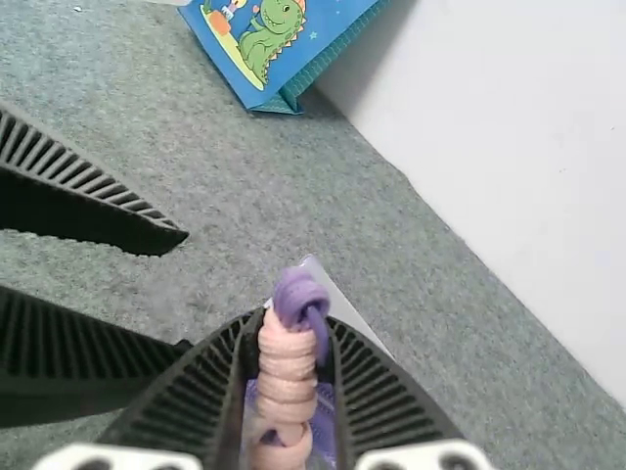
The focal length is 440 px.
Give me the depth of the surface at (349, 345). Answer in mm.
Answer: 103
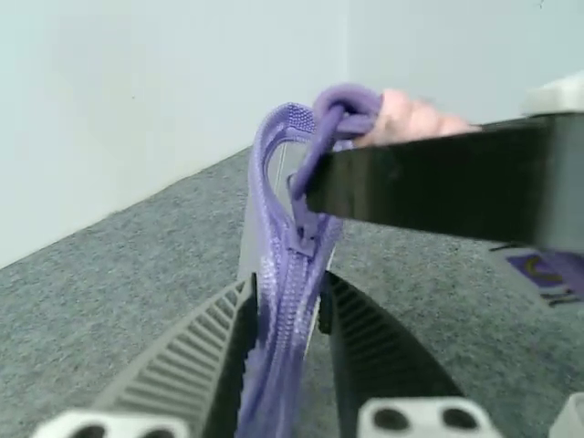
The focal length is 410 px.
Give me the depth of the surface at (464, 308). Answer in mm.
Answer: 353
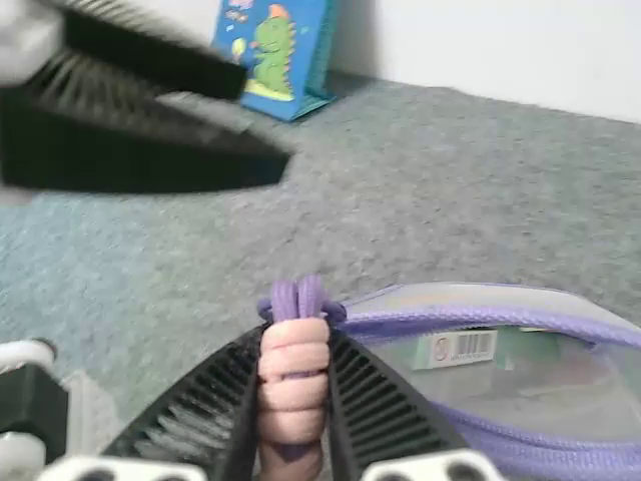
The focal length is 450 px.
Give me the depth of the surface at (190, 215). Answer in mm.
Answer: 464
